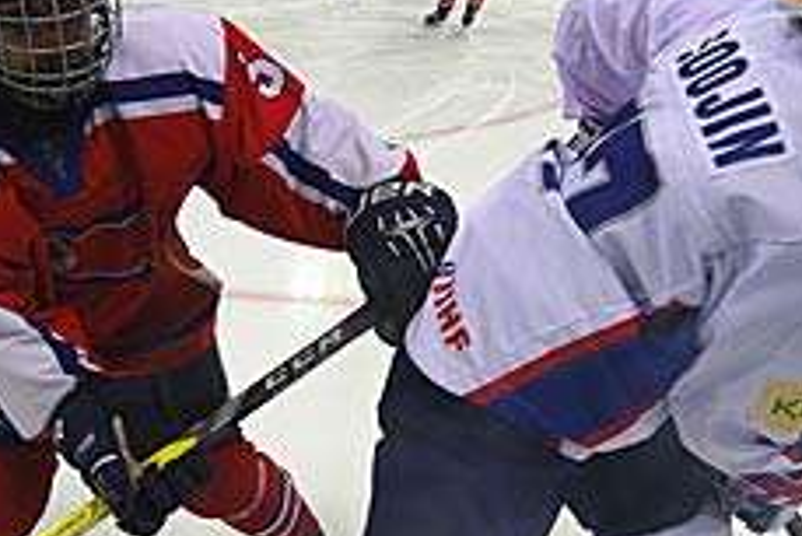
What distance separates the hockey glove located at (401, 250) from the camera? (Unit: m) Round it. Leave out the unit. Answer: 2.0
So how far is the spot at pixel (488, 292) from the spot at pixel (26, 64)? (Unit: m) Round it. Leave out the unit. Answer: 0.6
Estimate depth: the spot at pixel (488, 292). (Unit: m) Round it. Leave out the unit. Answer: 1.7
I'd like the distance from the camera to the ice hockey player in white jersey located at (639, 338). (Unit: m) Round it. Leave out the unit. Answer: 1.7
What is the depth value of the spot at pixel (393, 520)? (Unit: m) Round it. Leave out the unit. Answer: 1.8
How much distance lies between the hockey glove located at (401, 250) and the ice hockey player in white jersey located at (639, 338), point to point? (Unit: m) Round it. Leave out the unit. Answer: 0.4
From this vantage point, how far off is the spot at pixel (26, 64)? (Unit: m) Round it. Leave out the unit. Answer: 1.9
